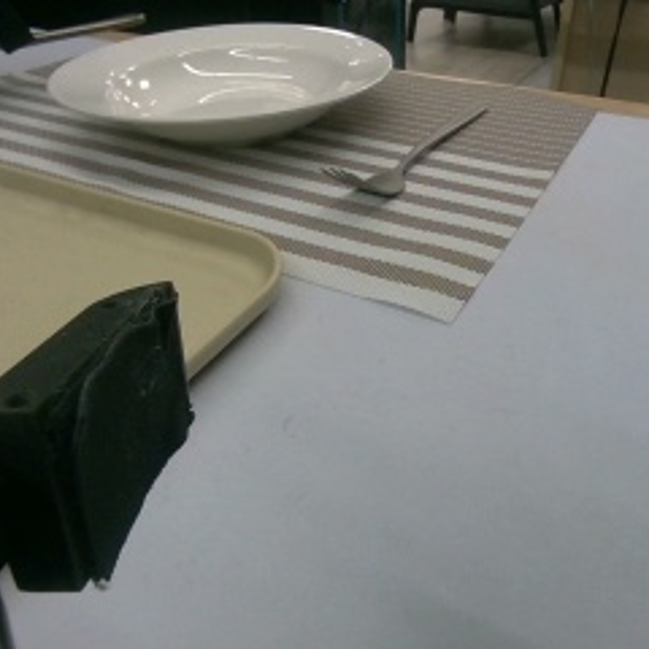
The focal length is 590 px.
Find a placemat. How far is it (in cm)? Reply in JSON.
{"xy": [404, 250], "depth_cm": 26.6}
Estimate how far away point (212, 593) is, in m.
0.144
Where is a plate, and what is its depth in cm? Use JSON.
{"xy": [225, 85], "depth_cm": 42.9}
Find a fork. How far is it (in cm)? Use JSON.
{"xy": [385, 182], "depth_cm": 31.6}
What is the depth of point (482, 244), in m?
0.270
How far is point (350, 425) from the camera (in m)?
0.186
